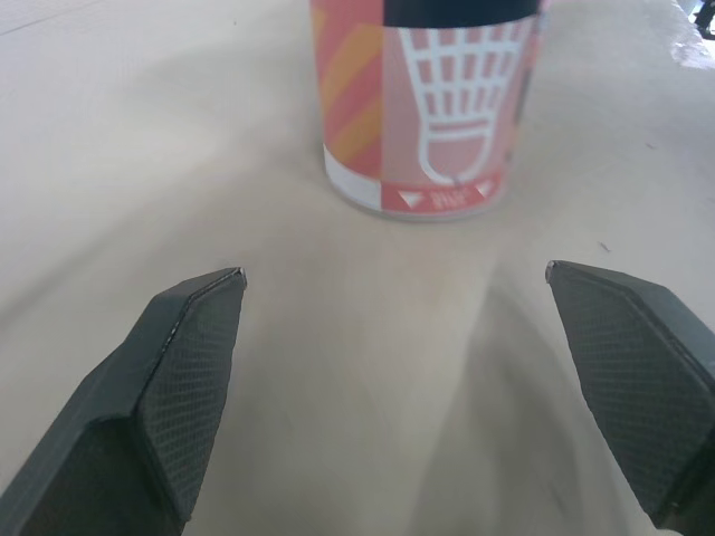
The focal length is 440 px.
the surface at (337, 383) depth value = 4.0 inches
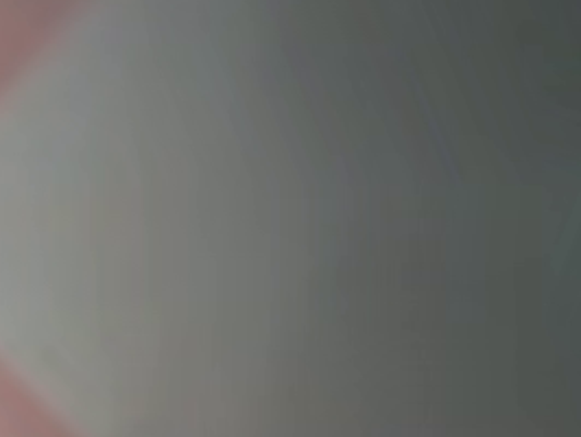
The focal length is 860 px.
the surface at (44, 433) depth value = 2.3 inches
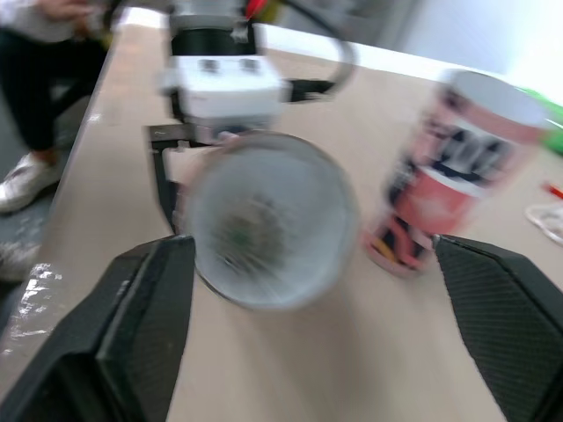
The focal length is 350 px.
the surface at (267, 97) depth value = 6.3 inches
